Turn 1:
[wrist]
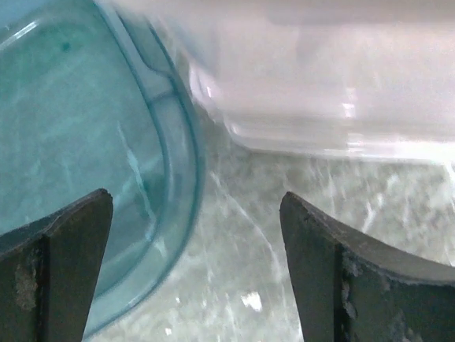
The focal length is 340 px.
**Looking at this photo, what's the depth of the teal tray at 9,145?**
about 10.6 inches

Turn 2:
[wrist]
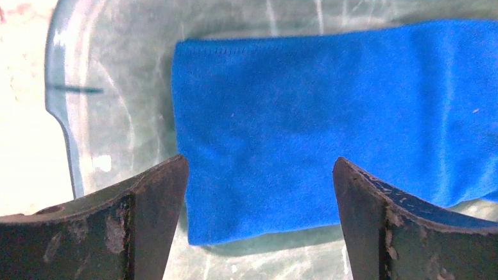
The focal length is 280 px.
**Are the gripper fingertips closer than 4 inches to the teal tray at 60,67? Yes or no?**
no

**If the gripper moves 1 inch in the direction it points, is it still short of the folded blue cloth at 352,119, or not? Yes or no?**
yes

